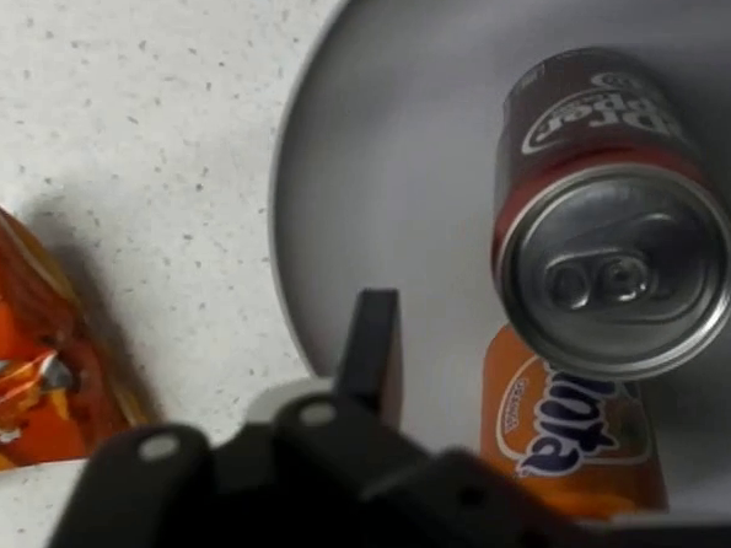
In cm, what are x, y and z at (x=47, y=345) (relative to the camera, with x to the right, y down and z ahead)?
(-10.1, 2.3, 30.7)

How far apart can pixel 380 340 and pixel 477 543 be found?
0.055 meters

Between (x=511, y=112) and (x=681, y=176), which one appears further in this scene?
(x=511, y=112)

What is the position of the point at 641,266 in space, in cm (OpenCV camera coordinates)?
(5.9, -0.2, 18.7)

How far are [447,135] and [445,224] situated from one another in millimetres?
32

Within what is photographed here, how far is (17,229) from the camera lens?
1.003ft

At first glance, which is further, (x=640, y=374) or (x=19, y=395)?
(x=19, y=395)

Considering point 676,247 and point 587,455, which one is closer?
point 676,247

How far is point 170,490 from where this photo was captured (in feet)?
0.343

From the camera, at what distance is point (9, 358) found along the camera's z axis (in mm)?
303

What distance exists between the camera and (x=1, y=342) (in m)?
0.300

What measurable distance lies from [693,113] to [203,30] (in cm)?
15.8

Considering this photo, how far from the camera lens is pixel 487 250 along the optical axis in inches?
12.21

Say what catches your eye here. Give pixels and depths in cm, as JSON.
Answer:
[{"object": "Fanta can", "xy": [565, 425], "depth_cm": 25.3}, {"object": "red can", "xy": [621, 272], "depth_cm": 18.8}]

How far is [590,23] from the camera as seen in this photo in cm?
27.0

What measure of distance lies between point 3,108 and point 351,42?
0.119 metres

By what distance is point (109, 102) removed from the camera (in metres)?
0.303

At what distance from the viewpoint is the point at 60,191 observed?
320mm
